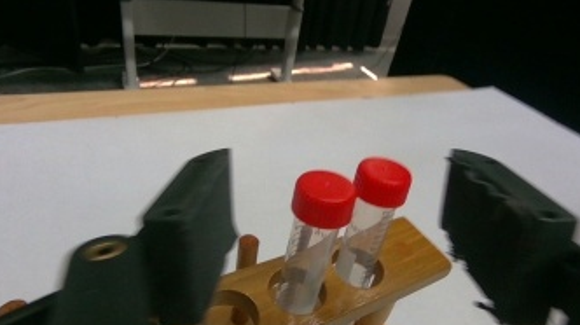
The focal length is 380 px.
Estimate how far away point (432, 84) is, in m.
0.68
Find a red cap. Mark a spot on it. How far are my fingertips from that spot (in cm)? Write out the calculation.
Where the fingertips would meet: at (336, 190), depth ≈ 11.4 cm
Red cap: at (324, 203), depth ≈ 9.6 cm
Forward = object depth - fingertip depth = 9.6 - 11.4 = -1.8 cm
Right of the fingertips ≈ -0.5 cm
Down from the fingertips ≈ 0.2 cm
Straight-line distance = sqrt(forward^2 + right^2 + down^2) = sqrt((-1.8)^2 + (-0.5)^2 + 0.2^2) = 1.9 cm
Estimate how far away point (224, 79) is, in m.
1.91
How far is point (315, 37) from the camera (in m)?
2.45
